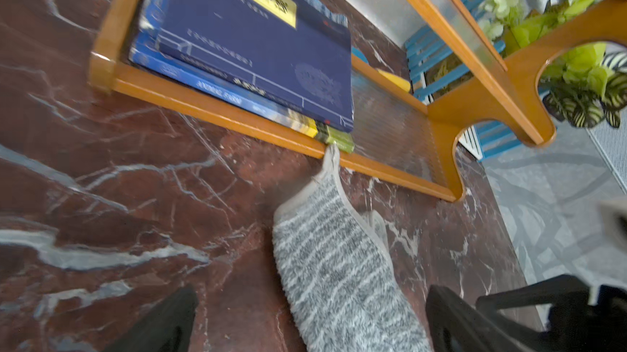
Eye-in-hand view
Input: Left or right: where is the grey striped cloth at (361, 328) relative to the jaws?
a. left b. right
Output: b.
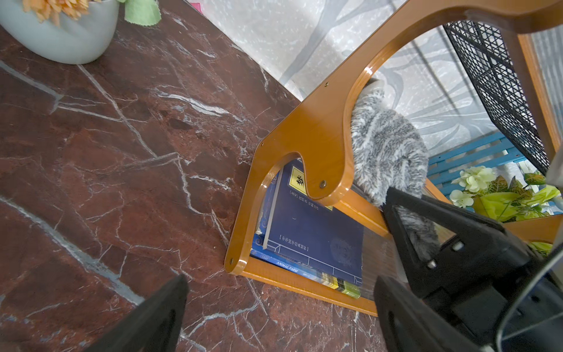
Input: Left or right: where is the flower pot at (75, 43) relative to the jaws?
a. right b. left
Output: b.
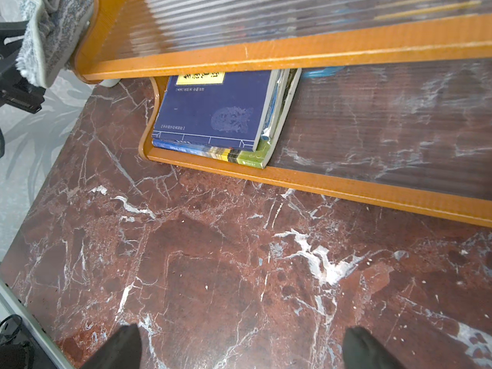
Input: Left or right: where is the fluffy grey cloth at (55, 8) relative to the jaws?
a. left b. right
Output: a.
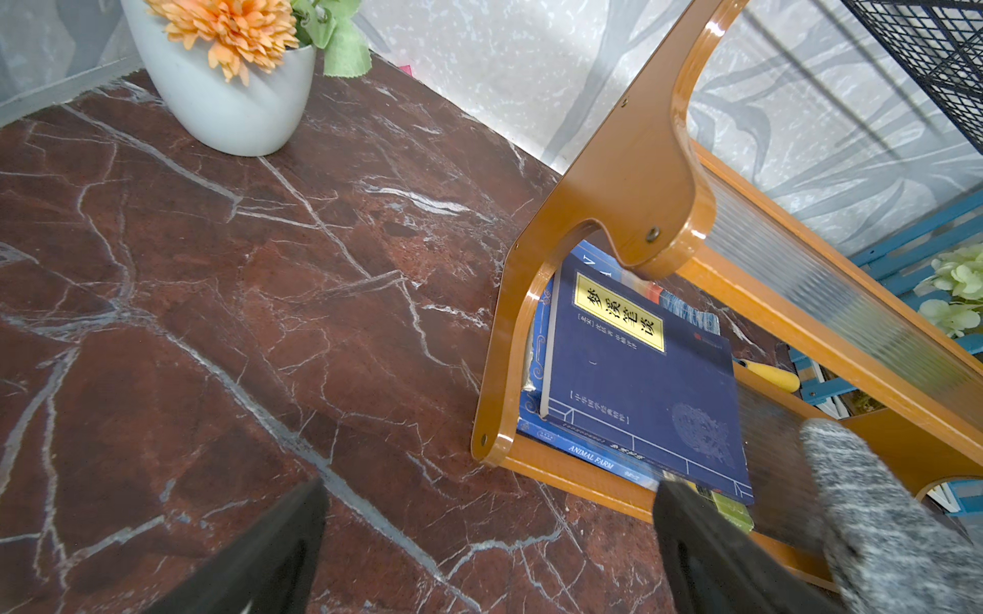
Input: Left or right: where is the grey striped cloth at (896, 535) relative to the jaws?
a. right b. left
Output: a.
